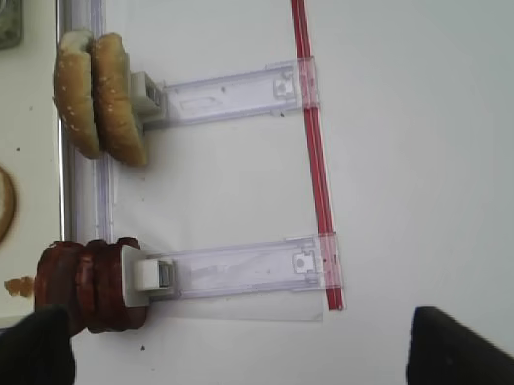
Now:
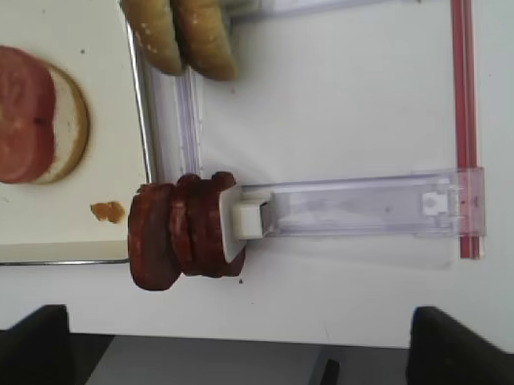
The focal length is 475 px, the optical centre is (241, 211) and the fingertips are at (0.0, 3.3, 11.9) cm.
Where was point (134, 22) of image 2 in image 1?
[62, 108]
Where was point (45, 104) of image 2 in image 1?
out of view
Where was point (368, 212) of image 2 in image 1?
[253, 274]
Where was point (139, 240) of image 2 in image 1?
[46, 280]
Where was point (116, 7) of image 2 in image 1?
[51, 112]
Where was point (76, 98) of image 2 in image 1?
[6, 185]
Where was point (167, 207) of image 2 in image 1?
[75, 260]
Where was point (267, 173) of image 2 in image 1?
[170, 245]
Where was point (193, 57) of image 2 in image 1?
[108, 139]
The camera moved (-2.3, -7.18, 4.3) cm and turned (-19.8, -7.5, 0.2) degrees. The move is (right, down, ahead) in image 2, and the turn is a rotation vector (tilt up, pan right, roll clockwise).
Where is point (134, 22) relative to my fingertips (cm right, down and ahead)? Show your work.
In image 1: (62, 108)
Lens distortion: small
Without the rotation = (62, 108) rotated by (19.8, 7.5, -0.2) degrees = (109, -76)
Shift in y = -76 − 22 = -98 px
Pixels from centre = -76 − 211 = -287 px
Depth = (focal length × move down − pixels from centre × move ahead) ÷ shift = (475 × (-7.18) − (-287) × 4.3) ÷ (-98) = (-3410.5 − (-1234.1)) ÷ (-98) = -2176.4 ÷ (-98) = 22.2 cm
Right of the camera = (x − centre x) × depth ÷ focal length = (134 − 241) × 22.2 ÷ 475 = -5.0 cm
Down from the camera = (y − centre y) × depth ÷ focal length = (22 − 211) × 22.2 ÷ 475 = -8.8 cm
Offset = (right, down, depth) − fingertips = (-5.0, -8.8, 22.2) − (0.0, 3.3, 11.9) = (-5.0, -12.1, 10.3) cm
Between the fingers? no
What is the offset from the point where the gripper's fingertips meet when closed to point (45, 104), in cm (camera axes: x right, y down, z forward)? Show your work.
In image 1: out of view, so can't triangulate
Depth by eye ≈ 31.1 cm
Right of the camera ≈ -12.7 cm
Down from the camera ≈ -6.9 cm
Offset = (right, down, depth) − fingertips = (-12.7, -6.9, 31.1) − (0.0, 3.3, 11.9) = (-12.7, -10.2, 19.2) cm
Between the fingers? no
